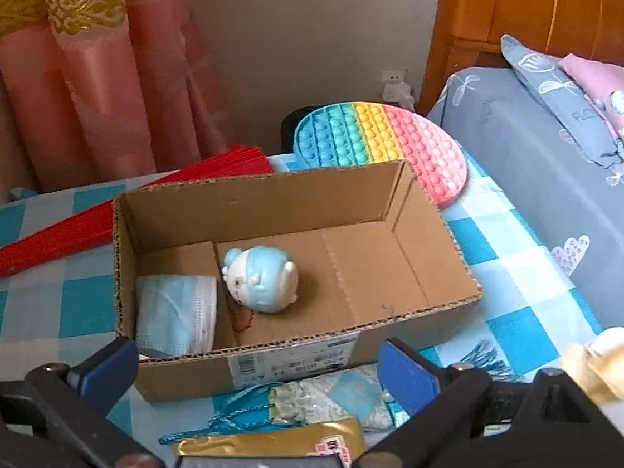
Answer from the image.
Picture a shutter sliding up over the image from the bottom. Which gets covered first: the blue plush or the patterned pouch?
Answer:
the patterned pouch
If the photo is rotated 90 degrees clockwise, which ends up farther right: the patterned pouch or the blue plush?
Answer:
the blue plush
